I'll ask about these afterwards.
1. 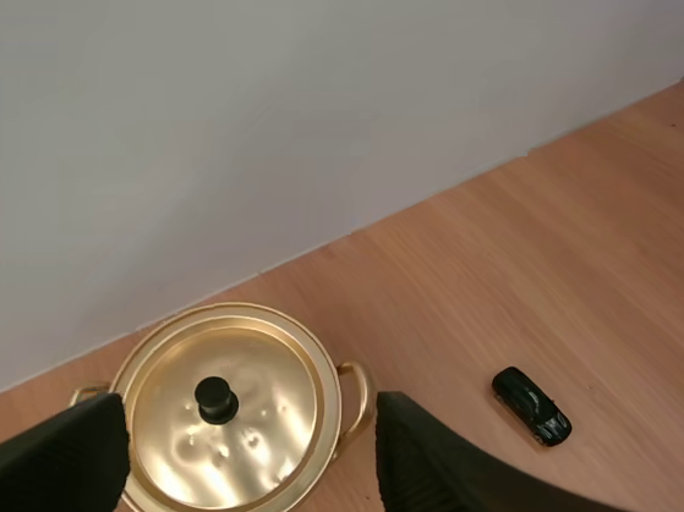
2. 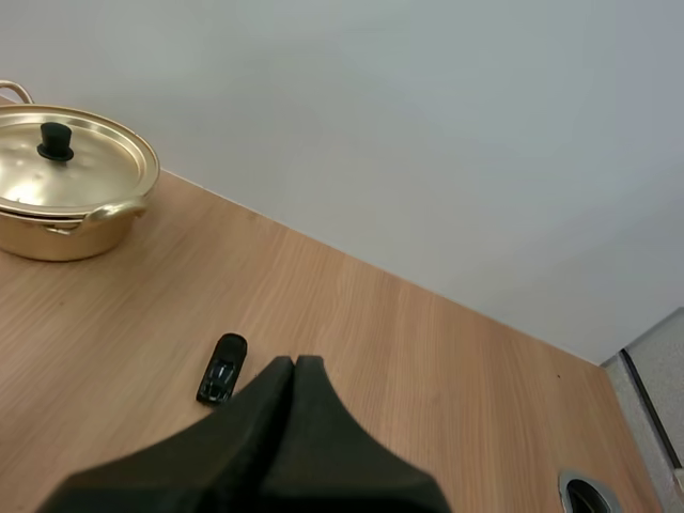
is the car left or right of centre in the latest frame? left
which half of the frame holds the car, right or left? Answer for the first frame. right
